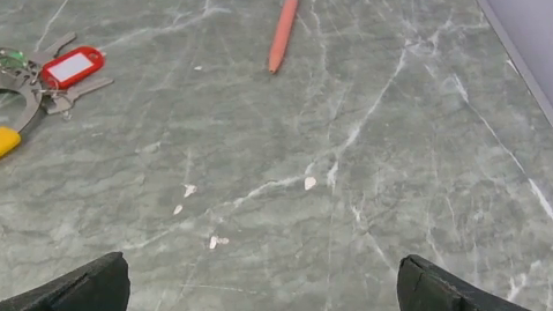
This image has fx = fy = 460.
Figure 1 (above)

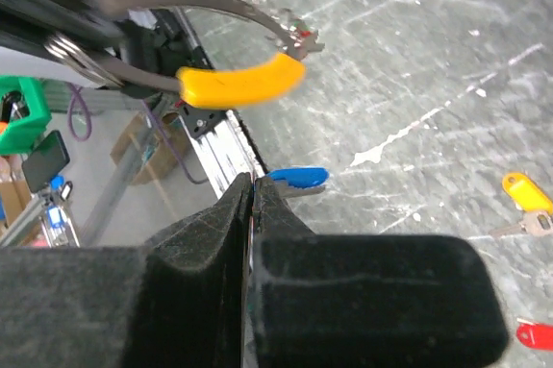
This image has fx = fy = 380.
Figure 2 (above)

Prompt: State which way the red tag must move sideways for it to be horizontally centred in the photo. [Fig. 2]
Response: left

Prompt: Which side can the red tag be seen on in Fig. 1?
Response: left

